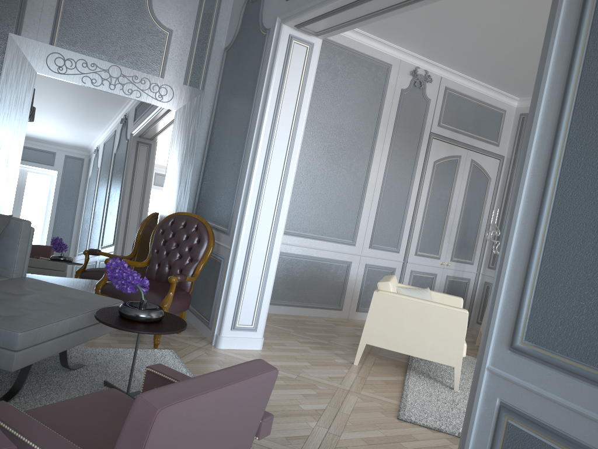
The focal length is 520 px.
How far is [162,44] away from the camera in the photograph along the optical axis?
4.02 meters

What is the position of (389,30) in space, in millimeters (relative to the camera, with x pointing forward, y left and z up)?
(4691, -817, 1672)

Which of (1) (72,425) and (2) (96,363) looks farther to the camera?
(2) (96,363)

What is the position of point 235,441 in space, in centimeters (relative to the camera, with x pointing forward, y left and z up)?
(130, 16, -56)

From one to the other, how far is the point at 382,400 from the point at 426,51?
3.42m

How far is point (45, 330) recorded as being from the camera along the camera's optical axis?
2.10 meters

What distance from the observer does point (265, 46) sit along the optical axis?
3.53m

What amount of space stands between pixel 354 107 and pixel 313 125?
490 millimetres

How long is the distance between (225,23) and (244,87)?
848 mm

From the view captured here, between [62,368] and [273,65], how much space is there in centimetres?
219

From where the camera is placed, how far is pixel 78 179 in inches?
146

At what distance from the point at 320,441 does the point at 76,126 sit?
2.72 meters

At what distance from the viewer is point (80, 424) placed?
4.58 feet

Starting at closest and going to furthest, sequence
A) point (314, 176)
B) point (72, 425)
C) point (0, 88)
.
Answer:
point (72, 425)
point (0, 88)
point (314, 176)

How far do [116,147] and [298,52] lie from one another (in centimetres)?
152

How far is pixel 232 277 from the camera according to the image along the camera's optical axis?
345 centimetres

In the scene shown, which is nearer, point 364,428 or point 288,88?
point 364,428

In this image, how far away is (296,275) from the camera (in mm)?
4898

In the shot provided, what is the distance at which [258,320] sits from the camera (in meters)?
3.58

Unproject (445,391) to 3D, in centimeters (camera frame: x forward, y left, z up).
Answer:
(347, -99, -118)

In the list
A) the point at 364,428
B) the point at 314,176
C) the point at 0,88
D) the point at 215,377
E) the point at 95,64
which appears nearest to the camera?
the point at 215,377

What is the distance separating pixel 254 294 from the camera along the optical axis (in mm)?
3546

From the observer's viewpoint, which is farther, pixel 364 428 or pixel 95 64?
pixel 95 64
